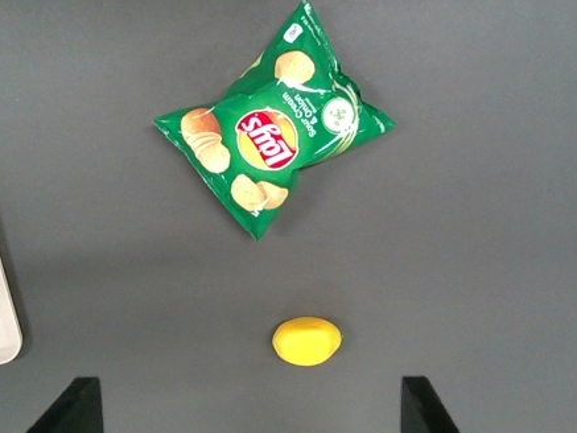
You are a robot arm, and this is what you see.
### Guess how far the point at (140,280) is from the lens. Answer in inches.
I'd say 23 in.

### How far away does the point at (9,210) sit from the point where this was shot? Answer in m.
0.57 m.

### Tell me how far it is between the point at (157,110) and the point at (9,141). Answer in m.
It comes to 0.16 m.

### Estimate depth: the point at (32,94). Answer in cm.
Estimated at 53 cm.

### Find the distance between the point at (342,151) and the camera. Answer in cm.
Close to 53 cm.

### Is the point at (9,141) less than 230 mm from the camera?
No.

